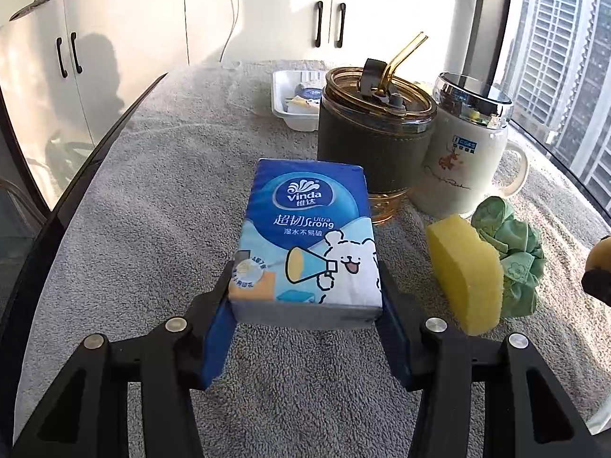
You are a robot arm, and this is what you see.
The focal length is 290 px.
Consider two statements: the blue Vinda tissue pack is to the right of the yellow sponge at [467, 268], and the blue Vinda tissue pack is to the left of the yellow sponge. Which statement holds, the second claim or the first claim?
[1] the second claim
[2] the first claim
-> [1]
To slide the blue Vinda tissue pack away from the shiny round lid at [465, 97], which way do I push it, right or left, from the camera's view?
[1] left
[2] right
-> [1]
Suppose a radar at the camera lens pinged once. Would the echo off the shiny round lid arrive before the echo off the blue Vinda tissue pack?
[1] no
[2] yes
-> [1]
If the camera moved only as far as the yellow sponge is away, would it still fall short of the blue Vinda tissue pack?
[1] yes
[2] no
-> [2]
